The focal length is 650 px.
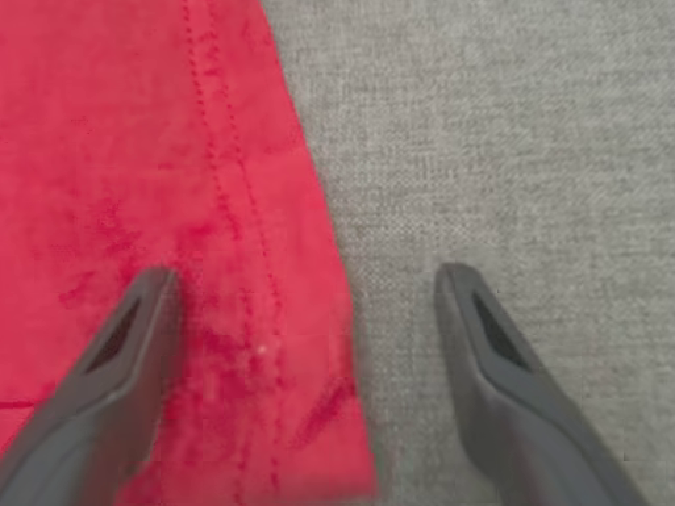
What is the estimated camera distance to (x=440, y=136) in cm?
11.8

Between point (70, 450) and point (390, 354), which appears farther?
point (390, 354)

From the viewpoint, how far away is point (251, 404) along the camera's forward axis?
101 mm

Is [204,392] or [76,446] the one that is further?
[204,392]

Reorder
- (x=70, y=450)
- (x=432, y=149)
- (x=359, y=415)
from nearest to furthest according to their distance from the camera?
(x=70, y=450) < (x=359, y=415) < (x=432, y=149)

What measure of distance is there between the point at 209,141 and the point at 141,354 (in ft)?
0.17

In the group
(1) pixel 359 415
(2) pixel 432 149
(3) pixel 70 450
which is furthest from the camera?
(2) pixel 432 149

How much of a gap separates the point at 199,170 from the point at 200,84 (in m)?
0.02

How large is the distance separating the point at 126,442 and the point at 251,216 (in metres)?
0.05

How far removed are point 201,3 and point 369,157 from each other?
0.182 ft

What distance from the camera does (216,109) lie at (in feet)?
0.42

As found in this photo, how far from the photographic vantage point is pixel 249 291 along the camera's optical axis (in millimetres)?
110

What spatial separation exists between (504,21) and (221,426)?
9.5 centimetres

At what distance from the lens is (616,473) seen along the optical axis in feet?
0.23

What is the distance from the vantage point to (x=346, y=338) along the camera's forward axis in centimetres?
10.3

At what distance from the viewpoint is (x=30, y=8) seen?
0.14 m

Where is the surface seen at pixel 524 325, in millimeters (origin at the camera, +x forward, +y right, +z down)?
(98, 29, 11)

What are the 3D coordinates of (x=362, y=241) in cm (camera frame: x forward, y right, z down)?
(11.1, 0.5, -0.2)

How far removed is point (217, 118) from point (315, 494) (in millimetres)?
74

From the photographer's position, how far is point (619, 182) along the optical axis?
0.11 m

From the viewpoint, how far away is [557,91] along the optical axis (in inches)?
4.67

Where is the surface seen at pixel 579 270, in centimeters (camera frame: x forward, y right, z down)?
(10.1, 3.8, 0.3)

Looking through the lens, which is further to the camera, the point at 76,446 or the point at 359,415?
the point at 359,415
